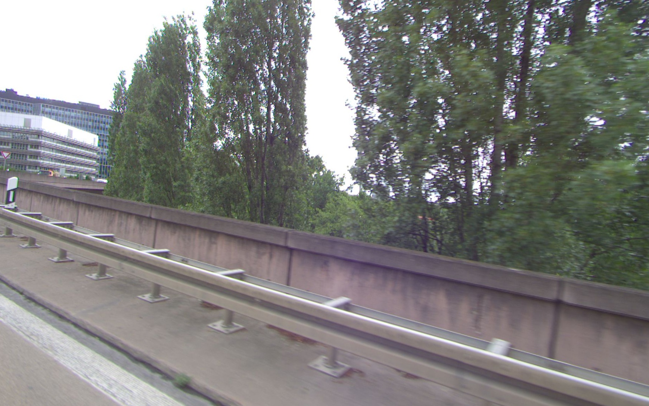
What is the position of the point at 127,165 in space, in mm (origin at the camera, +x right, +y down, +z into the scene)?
(-17415, -3133, 33354)

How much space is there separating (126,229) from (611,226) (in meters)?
7.85

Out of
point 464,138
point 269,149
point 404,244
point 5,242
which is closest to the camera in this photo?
point 464,138

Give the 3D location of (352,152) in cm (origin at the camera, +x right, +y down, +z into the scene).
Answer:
(60, -103, 786)

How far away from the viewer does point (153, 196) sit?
22.7 metres

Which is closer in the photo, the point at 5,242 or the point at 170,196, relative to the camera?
the point at 5,242

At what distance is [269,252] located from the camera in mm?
4957

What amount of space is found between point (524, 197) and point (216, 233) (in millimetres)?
4016

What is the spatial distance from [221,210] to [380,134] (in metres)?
10.9

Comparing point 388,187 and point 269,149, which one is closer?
point 388,187

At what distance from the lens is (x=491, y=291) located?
3.47 meters

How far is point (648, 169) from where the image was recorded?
4228 mm

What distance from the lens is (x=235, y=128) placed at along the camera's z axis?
43.0 feet

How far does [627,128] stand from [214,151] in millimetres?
13206

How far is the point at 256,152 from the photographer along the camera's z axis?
14238 millimetres

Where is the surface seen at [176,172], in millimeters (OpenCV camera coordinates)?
(-9694, -1930, 24563)

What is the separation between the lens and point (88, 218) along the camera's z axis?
7.89m

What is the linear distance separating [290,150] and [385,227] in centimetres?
883

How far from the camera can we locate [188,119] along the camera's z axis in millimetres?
23865

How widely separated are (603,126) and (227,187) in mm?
11921

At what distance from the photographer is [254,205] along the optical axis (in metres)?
15.5

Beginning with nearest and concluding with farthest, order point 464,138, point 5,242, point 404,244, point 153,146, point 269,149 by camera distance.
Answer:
1. point 464,138
2. point 404,244
3. point 5,242
4. point 269,149
5. point 153,146

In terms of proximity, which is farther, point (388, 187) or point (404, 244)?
point (388, 187)
